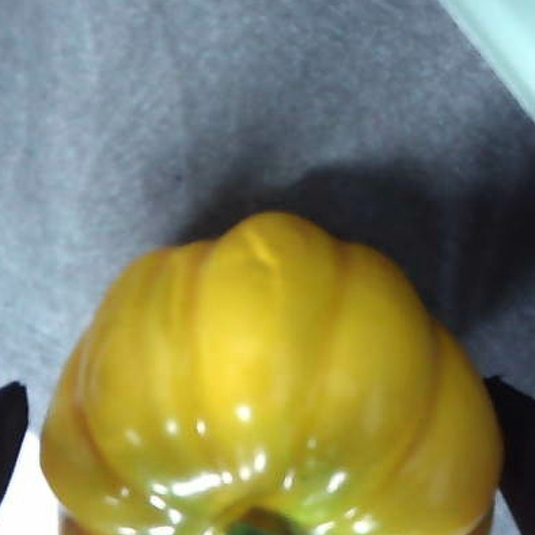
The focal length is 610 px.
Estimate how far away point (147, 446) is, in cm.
8.9
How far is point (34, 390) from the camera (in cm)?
16.2
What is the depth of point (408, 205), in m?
0.122
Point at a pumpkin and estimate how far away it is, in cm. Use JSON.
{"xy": [269, 390], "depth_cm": 8.6}
